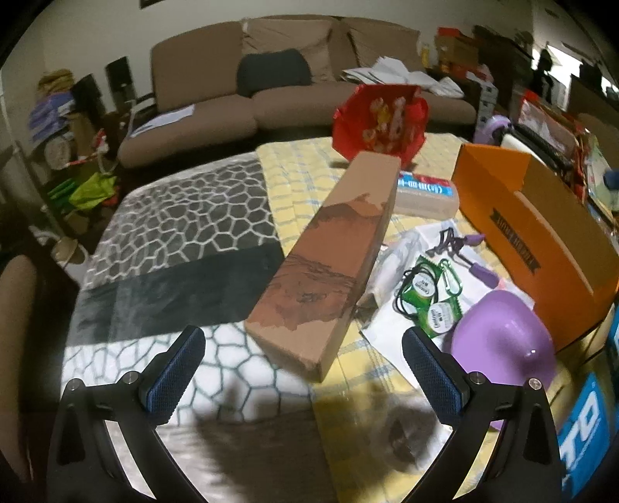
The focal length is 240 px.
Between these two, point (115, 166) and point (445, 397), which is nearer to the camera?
point (445, 397)

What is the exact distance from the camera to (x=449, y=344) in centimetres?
17.7

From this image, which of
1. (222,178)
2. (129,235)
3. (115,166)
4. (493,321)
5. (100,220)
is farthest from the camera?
(100,220)

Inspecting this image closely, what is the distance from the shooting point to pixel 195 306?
22.9 centimetres

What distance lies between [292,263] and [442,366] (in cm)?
10.7

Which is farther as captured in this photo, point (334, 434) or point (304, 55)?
point (304, 55)

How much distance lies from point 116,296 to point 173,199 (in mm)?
199

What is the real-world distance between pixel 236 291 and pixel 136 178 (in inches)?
38.68

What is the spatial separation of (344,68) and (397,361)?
151.9 centimetres

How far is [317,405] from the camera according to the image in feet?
0.530

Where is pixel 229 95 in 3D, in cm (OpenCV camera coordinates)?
(-41.1, -88.5, 104.2)

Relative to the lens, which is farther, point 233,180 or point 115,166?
point 115,166

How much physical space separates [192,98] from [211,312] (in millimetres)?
1365

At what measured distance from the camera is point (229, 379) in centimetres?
18.0

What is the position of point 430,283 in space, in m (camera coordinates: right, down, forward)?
(0.129, 0.027, 0.218)

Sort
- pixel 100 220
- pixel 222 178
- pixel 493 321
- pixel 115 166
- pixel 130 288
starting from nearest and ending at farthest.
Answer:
pixel 493 321, pixel 130 288, pixel 222 178, pixel 115 166, pixel 100 220

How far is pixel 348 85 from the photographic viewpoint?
998 millimetres

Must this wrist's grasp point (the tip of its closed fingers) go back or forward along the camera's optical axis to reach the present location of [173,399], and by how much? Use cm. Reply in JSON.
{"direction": "back", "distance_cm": 6.2}

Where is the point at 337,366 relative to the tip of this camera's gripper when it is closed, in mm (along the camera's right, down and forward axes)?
(28, 56, 51)

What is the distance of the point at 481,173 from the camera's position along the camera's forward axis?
23.4cm

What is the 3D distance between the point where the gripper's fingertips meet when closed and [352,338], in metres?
0.086

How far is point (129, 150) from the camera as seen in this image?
71.2 centimetres

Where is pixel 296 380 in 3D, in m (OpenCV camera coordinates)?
(-0.006, 0.102, 0.178)

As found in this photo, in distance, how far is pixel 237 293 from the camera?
237mm

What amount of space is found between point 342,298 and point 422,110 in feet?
1.029

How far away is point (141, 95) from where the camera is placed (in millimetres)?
1041

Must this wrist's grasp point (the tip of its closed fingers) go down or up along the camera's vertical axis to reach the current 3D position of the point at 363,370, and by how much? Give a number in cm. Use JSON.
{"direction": "down", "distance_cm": 5.9}
